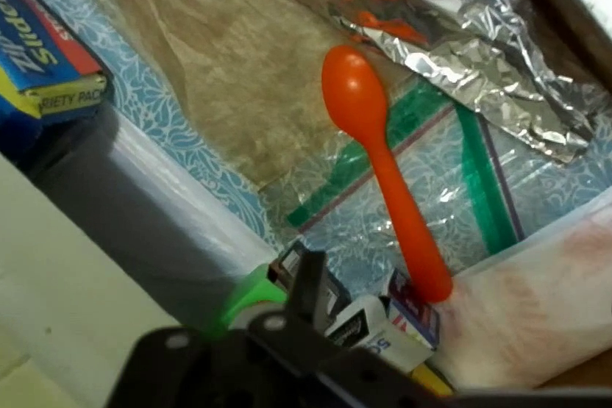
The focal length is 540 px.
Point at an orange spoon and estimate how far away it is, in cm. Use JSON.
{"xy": [352, 88], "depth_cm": 29.0}
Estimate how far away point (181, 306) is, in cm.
35.2
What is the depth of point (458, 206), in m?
0.31
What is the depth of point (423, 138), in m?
0.30
